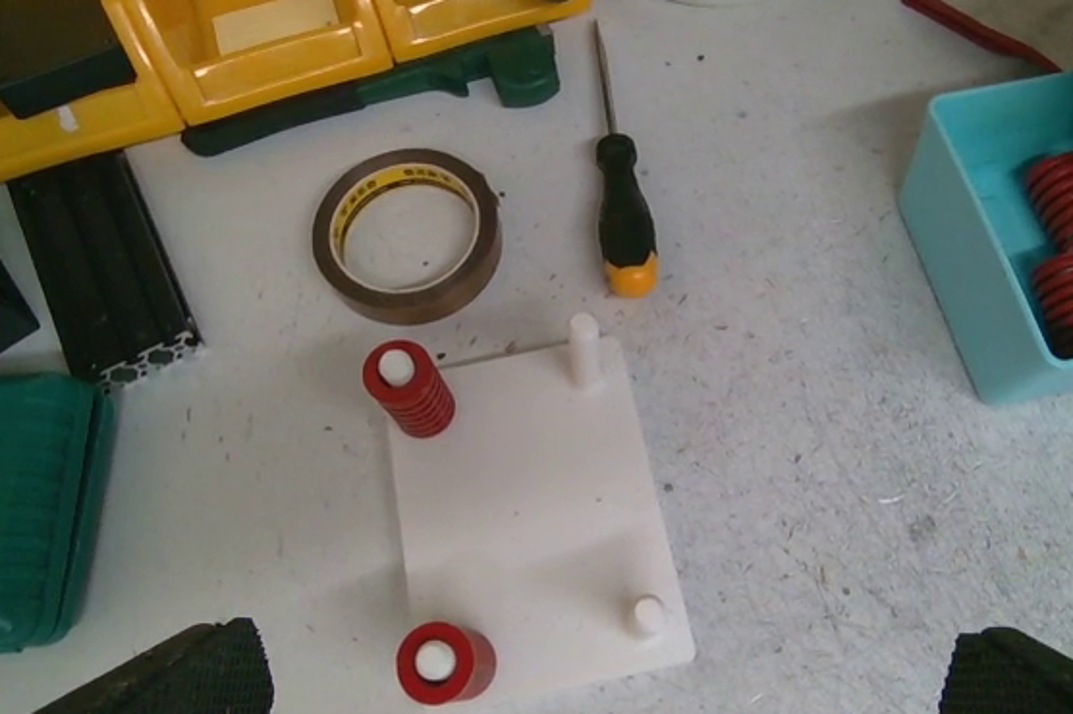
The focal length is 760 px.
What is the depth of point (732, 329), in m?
0.394
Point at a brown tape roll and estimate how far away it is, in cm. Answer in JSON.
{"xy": [406, 234], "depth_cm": 41.8}
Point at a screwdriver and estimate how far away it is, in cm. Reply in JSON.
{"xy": [624, 224], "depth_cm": 38.5}
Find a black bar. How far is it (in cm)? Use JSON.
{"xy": [103, 263], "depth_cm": 39.6}
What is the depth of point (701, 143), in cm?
43.5
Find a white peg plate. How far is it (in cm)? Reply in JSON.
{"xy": [527, 514], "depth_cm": 34.8}
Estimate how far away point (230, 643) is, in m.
0.088
